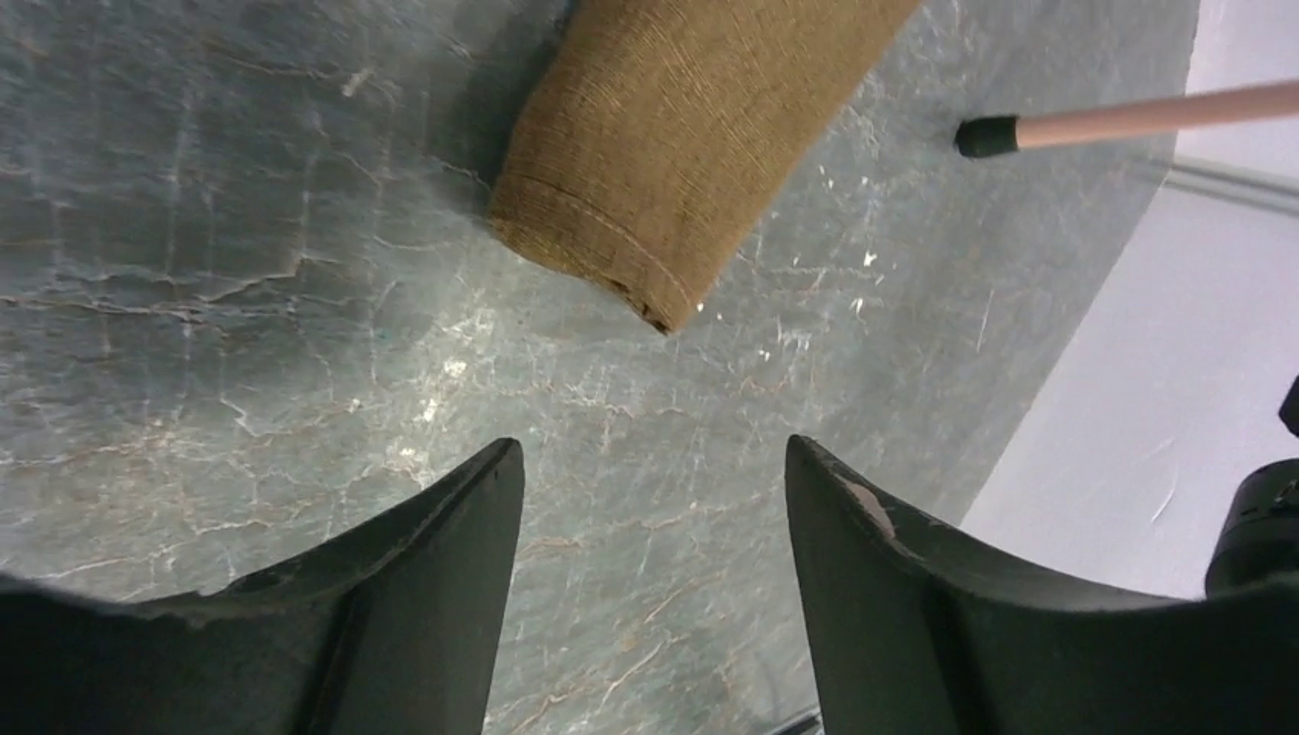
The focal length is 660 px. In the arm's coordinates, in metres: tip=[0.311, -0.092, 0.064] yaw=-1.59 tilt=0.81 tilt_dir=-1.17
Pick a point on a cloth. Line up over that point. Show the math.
Cloth: pixel (691, 91)
Going straight down, the gripper lands at: (508, 355)
Offset right in the picture: about 0.044 m
Offset up in the picture: about 0.067 m
Picture right, in the arm's axes = (cos(yaw), sin(yaw)) = (cos(-1.59), sin(-1.59)) = (-0.019, -1.000)
Picture up, in the arm's axes = (-sin(yaw), cos(yaw)) = (1.000, -0.019)
Move = offset right * picture right + offset up * picture up = 0.044 * (-0.019, -1.000) + 0.067 * (1.000, -0.019) = (0.066, -0.045) m
Goal = tip + move = (0.311, -0.092) + (0.066, -0.045) = (0.377, -0.137) m
Length of the move = sqrt(0.066^2 + (-0.045)^2) = 0.080 m
Lined up before the move (within 0.02 m)? 0.080 >= 0.02, so no
